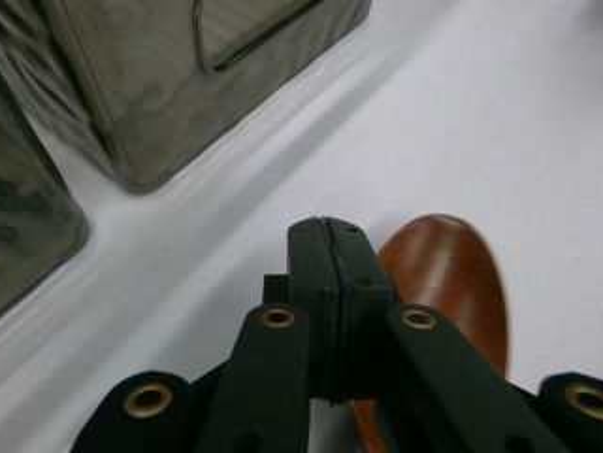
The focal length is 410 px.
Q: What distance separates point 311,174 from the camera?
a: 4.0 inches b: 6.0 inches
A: b
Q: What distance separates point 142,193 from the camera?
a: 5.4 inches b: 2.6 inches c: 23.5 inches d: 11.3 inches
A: a
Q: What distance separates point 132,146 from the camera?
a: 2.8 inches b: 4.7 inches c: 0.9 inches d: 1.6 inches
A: b
